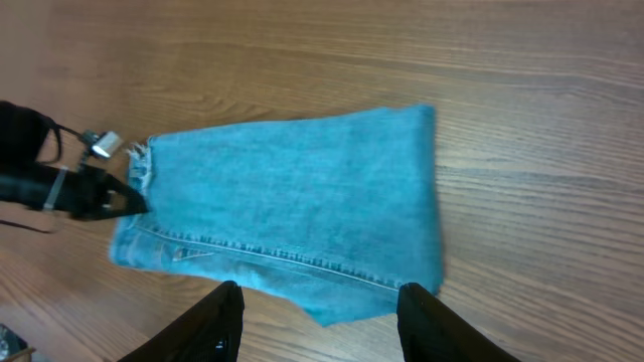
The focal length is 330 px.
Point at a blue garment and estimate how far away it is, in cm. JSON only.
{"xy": [292, 201], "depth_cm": 44.4}
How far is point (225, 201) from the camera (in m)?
0.48
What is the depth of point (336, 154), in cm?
42.5
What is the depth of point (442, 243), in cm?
38.0
